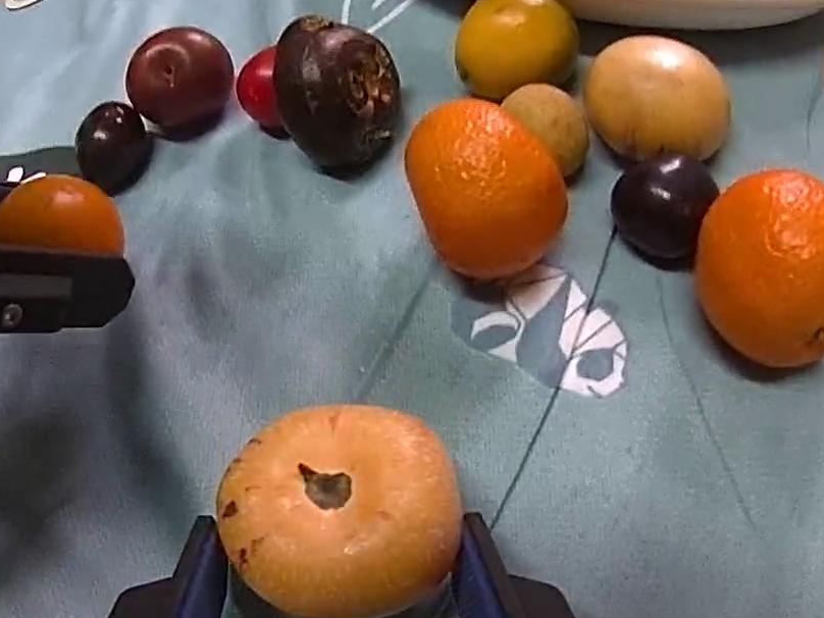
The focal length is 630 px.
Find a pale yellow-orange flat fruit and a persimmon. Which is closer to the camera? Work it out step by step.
Pale yellow-orange flat fruit: pixel (341, 512), depth ≈ 10.6 cm
Persimmon: pixel (53, 213), depth ≈ 13.6 cm
Comparison: 10.6 < 13.6
Closer to the camera: pale yellow-orange flat fruit
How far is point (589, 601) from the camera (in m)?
0.120
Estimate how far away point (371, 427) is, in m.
0.116
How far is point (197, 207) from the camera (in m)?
0.197
